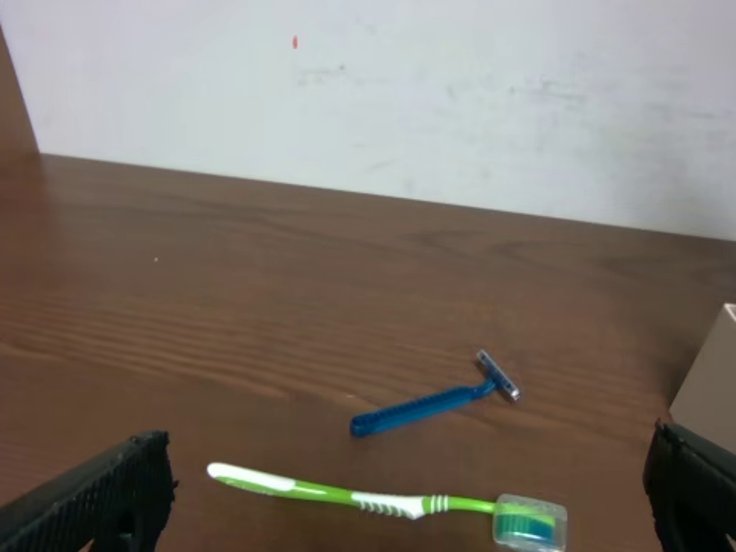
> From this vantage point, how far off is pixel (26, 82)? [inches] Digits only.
25.1
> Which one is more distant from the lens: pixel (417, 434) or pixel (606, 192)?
pixel (606, 192)
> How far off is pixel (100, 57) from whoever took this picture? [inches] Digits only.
23.7
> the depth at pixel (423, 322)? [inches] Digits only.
15.9
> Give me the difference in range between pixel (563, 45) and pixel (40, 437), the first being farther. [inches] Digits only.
8.1
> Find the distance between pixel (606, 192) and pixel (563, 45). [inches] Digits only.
6.9
